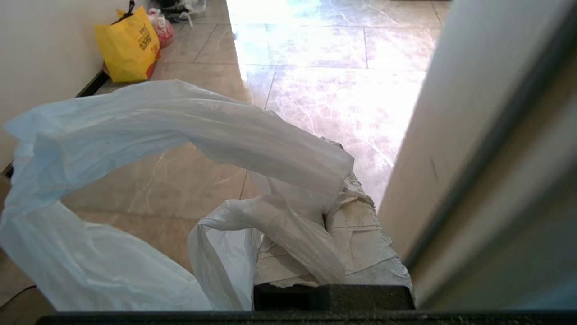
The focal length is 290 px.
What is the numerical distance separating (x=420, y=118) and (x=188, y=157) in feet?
2.595

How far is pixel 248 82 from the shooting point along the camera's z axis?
1.277 meters

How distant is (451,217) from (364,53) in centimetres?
124.0

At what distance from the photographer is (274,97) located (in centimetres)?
120.1

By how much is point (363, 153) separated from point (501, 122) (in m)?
0.755

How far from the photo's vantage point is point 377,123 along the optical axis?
1075 mm

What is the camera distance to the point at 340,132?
3.456ft

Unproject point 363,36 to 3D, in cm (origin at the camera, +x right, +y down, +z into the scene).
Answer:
(38.7, -66.5, 151.6)

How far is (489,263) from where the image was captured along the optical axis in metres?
0.269

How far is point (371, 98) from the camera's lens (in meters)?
1.178

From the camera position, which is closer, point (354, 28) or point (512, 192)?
point (512, 192)

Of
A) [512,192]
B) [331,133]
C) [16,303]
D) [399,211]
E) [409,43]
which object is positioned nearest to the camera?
[512,192]

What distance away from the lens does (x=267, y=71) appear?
133.1cm

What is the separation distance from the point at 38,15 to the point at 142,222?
856 millimetres

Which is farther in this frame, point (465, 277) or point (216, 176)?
point (216, 176)

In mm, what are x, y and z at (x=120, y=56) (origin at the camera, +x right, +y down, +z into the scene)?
(-699, -442, 1196)

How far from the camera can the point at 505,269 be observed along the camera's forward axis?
0.853 feet

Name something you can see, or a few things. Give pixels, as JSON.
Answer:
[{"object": "trash bag", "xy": [180, 118]}]
